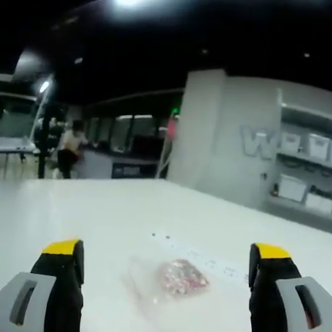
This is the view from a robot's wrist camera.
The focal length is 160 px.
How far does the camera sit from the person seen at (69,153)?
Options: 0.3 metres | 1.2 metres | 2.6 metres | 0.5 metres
2.6 metres
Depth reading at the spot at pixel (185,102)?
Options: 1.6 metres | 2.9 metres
2.9 metres
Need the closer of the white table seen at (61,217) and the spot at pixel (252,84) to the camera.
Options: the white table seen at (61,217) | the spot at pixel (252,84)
the white table seen at (61,217)
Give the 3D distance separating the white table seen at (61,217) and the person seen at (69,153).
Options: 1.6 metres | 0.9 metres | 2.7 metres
2.7 metres
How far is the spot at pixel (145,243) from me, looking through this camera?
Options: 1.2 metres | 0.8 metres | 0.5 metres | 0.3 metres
0.3 metres
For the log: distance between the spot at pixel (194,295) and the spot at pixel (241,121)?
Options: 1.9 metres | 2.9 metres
2.9 metres
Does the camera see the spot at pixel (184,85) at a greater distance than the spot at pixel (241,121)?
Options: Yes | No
Yes
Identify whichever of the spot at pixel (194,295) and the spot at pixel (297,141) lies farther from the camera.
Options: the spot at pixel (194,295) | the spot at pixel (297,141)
the spot at pixel (297,141)
